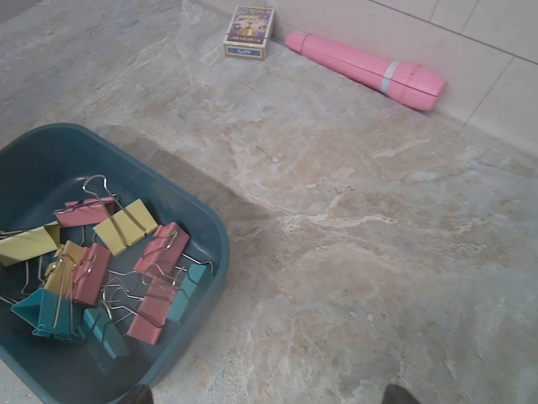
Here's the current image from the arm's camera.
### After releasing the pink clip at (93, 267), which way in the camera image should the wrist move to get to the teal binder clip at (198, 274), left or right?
Right

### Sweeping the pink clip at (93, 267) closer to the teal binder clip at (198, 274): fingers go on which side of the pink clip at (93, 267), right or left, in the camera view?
Left

